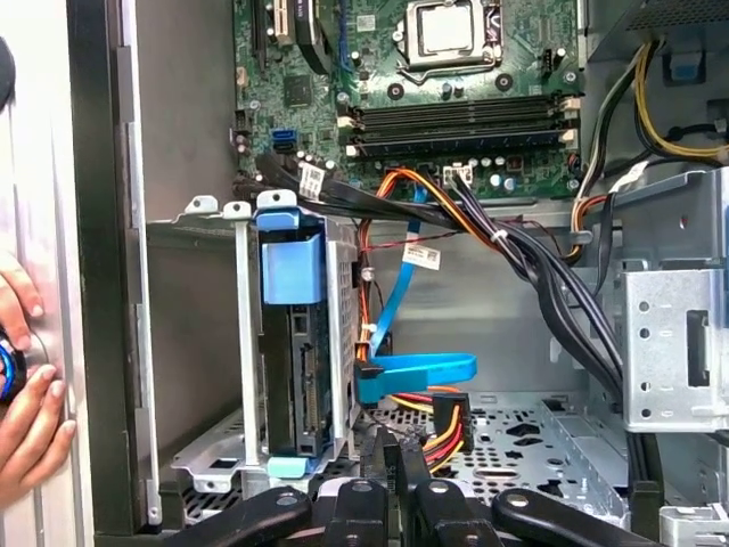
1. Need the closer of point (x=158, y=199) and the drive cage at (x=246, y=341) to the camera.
drive cage at (x=246, y=341)
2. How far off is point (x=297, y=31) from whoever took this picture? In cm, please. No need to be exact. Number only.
26
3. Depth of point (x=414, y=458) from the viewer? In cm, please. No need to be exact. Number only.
14
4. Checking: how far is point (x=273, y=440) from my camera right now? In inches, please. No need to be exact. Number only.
8
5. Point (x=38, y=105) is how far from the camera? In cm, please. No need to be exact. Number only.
38
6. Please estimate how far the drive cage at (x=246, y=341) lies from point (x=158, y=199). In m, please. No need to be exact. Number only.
0.10
